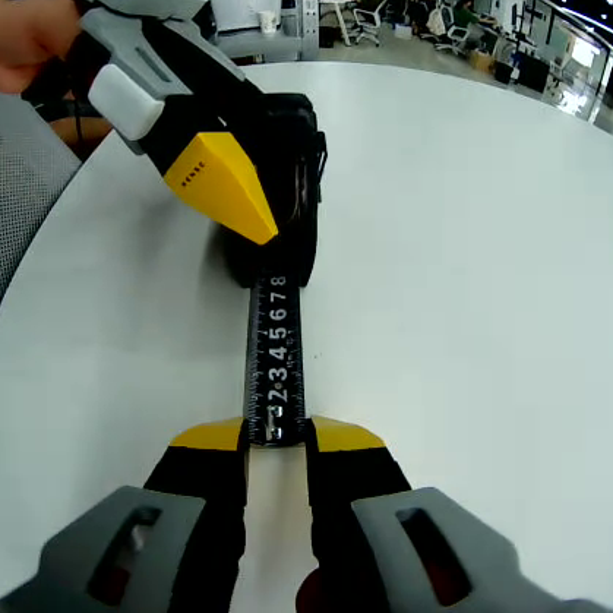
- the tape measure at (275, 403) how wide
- About 2.3cm, judging by the image.
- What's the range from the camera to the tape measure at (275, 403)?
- Around 11.6cm.
